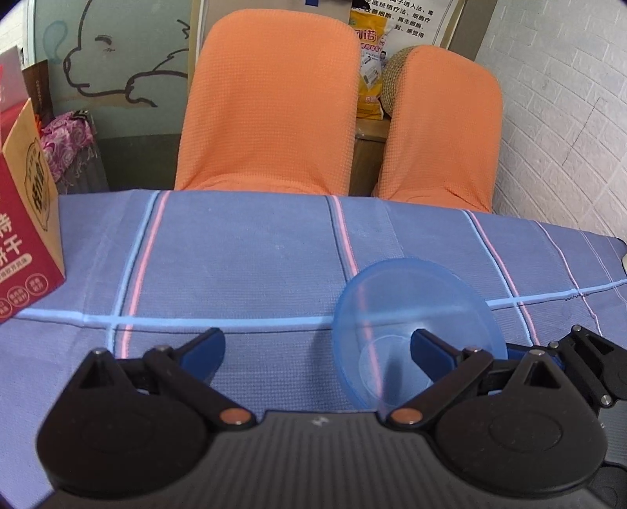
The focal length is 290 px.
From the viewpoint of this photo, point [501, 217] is 0.303 m away.
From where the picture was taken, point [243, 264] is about 0.186 m away.
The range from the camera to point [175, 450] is 0.044 m.
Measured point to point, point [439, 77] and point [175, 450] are 0.783 m apart.
